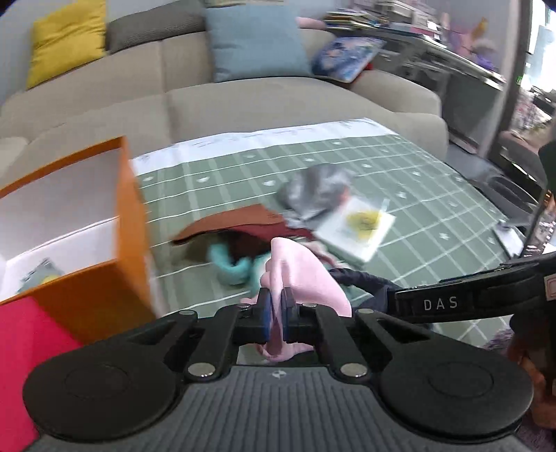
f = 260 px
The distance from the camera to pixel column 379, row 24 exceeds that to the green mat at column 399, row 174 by 0.641 m.
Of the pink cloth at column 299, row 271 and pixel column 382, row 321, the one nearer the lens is pixel column 382, row 321.
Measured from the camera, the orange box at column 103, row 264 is 0.120 m away.
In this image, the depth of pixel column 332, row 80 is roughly 0.963 m.
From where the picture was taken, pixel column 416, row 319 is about 0.154 m away.
